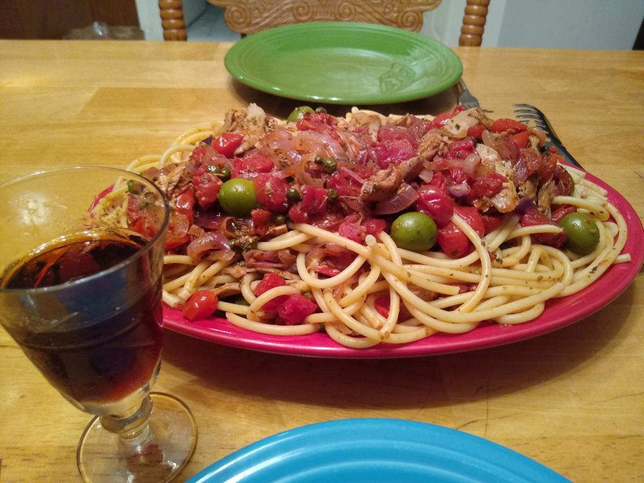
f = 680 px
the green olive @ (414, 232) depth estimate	39.1 centimetres.
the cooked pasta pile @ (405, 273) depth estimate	38.3 centimetres.
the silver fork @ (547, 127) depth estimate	55.4 centimetres.
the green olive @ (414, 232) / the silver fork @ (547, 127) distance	22.6 centimetres.
